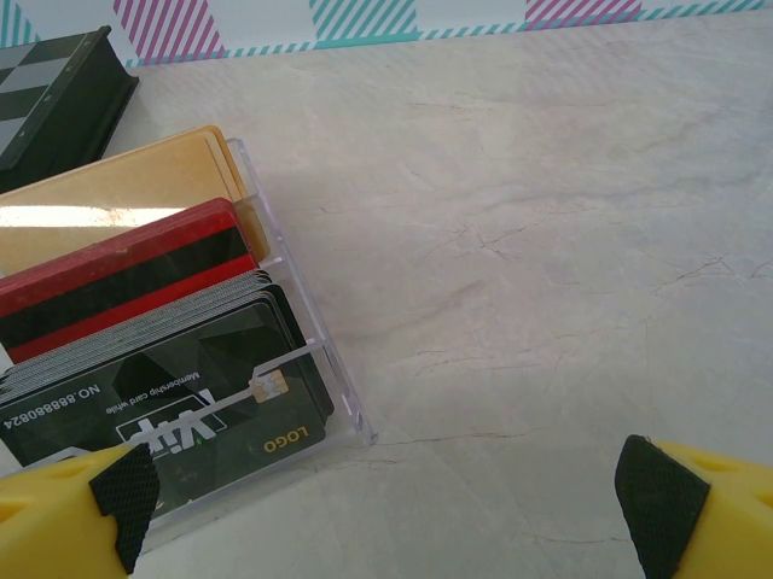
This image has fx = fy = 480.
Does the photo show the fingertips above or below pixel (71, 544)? The fingertips appear above pixel (71, 544) in the photo.
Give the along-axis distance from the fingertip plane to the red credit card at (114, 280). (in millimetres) 77 millimetres in the pointing direction.
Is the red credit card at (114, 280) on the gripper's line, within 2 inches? No.
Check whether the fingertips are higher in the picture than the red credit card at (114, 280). No.
